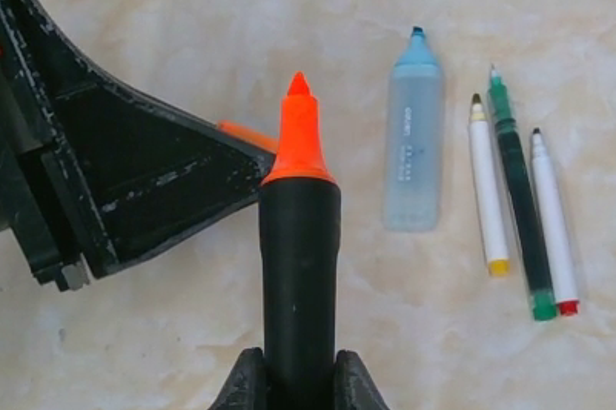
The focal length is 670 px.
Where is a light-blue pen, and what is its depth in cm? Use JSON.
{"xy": [413, 168], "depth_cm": 29.8}
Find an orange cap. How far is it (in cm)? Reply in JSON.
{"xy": [300, 163], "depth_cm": 13.2}
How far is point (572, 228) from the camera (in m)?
0.29
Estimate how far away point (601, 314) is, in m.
0.28
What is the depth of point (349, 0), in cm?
34.4
